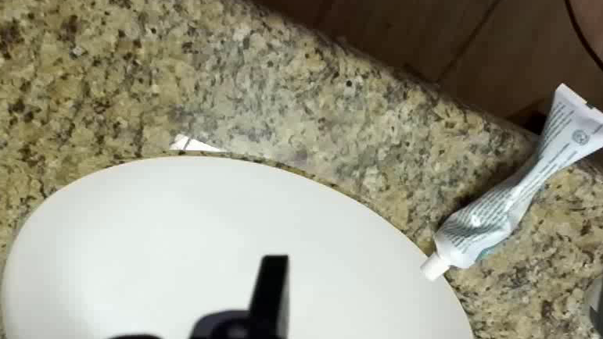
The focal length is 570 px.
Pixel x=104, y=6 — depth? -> 411 millimeters
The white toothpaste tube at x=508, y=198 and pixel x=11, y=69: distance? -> 361 millimeters
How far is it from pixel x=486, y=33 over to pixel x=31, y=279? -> 987 millimeters
